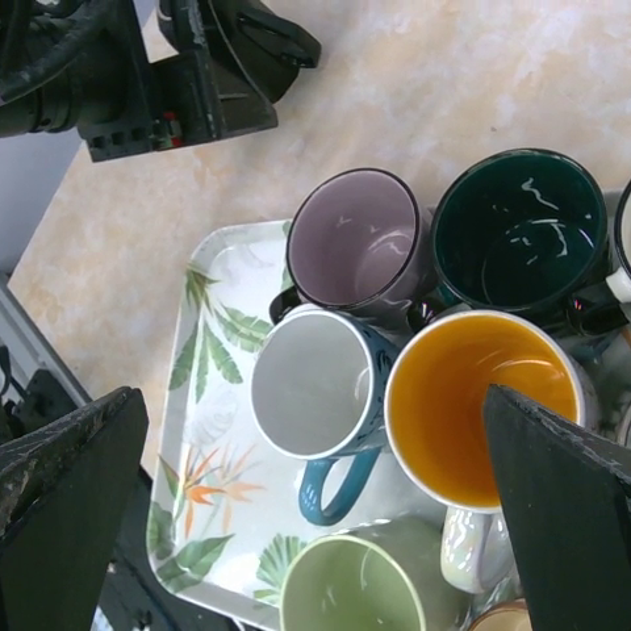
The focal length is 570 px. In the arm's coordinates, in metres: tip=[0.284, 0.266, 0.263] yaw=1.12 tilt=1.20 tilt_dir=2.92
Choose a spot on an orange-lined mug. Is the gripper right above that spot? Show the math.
Orange-lined mug: pixel (481, 349)
Where the gripper would land: (516, 444)
Error right in the picture ~ 0.009 m, ignoring height (the point only appears left of the landing spot because of the viewpoint)
Error up in the picture ~ 0.039 m
Picture right, in the arm's axes = (cos(yaw), sin(yaw)) = (cos(1.12), sin(1.12)) = (0.436, 0.900)
Picture up, in the arm's axes = (-sin(yaw), cos(yaw)) = (-0.900, 0.436)
Move = error right * picture right + error up * picture up = 0.009 * (0.436, 0.900) + 0.039 * (-0.900, 0.436) = (-0.031, 0.025) m
Goal = tip + move = (0.284, 0.266) + (-0.031, 0.025) = (0.253, 0.291) m
Length of the move = sqrt((-0.031)**2 + 0.025**2) = 0.040 m
Lined up (within 0.02 m)? 0.040 >= 0.02, so no
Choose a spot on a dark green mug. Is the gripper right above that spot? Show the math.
Dark green mug: pixel (519, 220)
Where the gripper would land: (516, 444)
Error right in the picture ~ 0.020 m
Error up in the picture ~ 0.135 m
Picture right, in the arm's axes = (cos(yaw), sin(yaw)) = (cos(1.12), sin(1.12)) = (0.436, 0.900)
Picture up, in the arm's axes = (-sin(yaw), cos(yaw)) = (-0.900, 0.436)
Move = error right * picture right + error up * picture up = 0.020 * (0.436, 0.900) + 0.135 * (-0.900, 0.436) = (-0.113, 0.077) m
Goal = tip + move = (0.284, 0.266) + (-0.113, 0.077) = (0.171, 0.343) m
Length of the move = sqrt((-0.113)**2 + 0.077**2) = 0.137 m
Lined up (within 0.02 m)? 0.137 >= 0.02, so no
